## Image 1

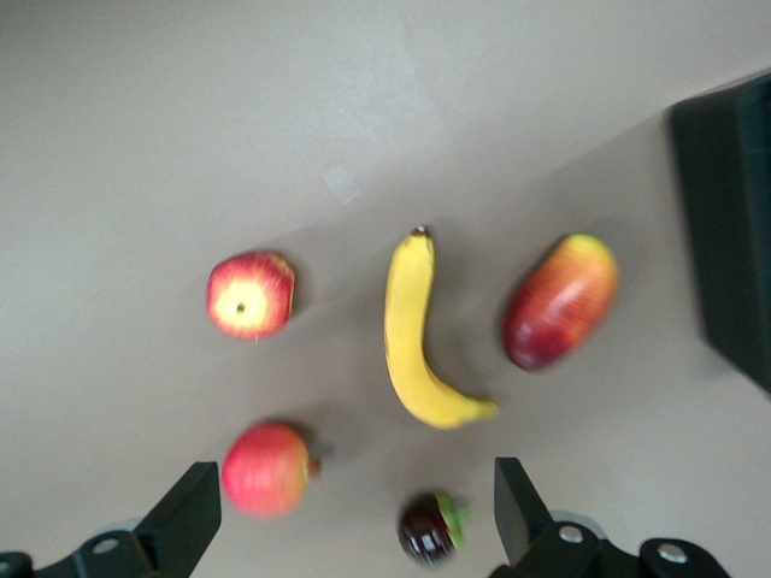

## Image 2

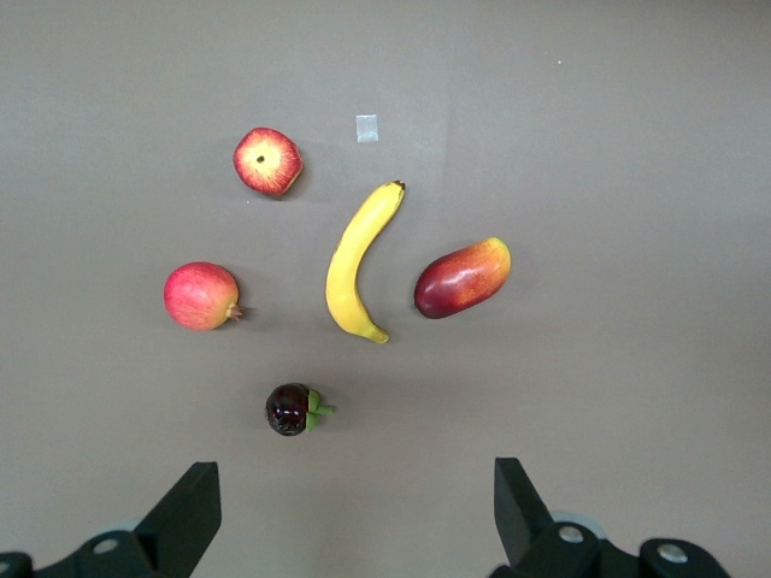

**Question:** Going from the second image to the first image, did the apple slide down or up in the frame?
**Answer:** down

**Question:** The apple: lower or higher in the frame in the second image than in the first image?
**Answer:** higher

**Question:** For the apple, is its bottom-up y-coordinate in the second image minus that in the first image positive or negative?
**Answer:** positive

